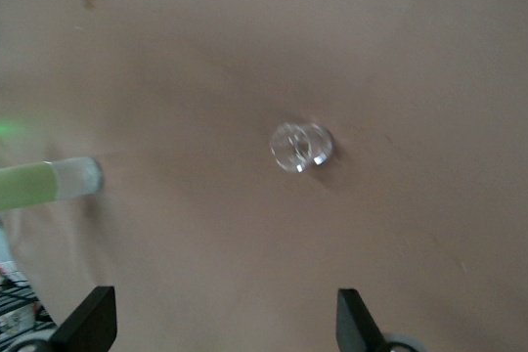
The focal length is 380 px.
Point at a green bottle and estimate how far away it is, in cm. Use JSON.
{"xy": [19, 188], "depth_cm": 59.7}
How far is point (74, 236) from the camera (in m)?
0.78
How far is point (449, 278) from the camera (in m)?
0.38
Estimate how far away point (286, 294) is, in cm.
49.5
